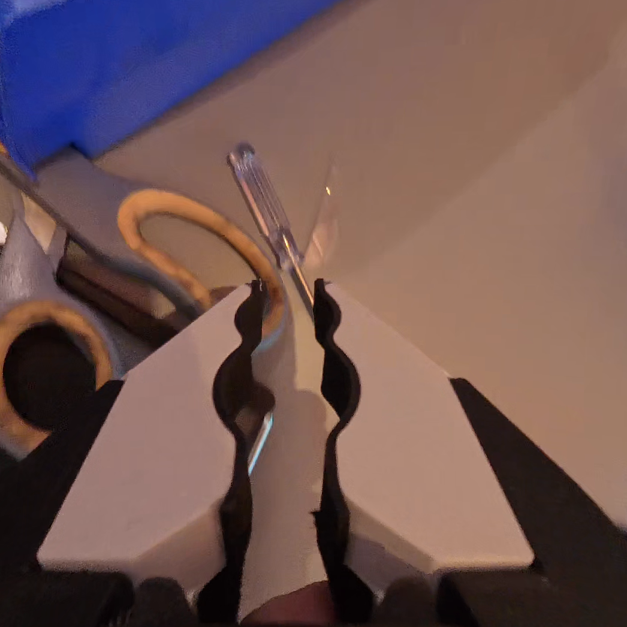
Point (120, 54) has a depth from the camera of 11 centimetres.
The distance between the camera and point (365, 224) comes out to 20 centimetres.
Relative to the camera, point (62, 262) sits at a depth of 17 centimetres.
Measured in 3D, the distance from point (181, 422) to point (62, 262) is 12 centimetres.
From where the picture was taken, point (256, 329) is about 12 centimetres away.
Relative to the camera, point (439, 159) sits at a depth of 21 centimetres.
The estimated distance from point (0, 12) to point (365, 224) is 14 centimetres.
